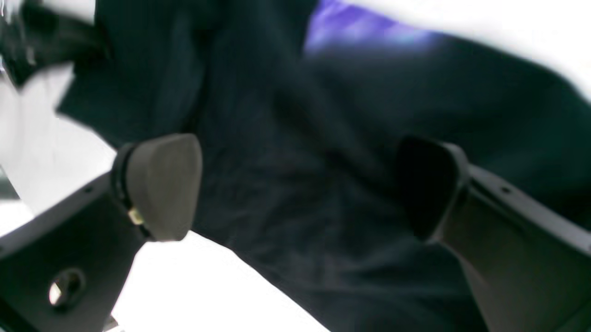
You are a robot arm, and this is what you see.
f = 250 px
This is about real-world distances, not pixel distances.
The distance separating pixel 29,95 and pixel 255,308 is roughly forty-one centimetres.
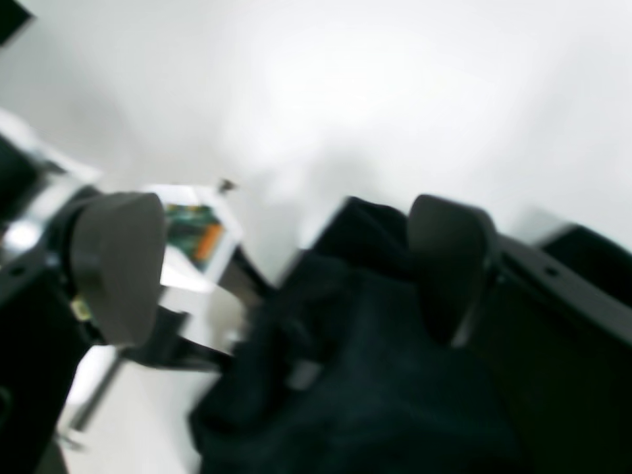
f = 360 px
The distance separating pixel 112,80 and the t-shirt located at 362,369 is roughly forty-one centimetres.
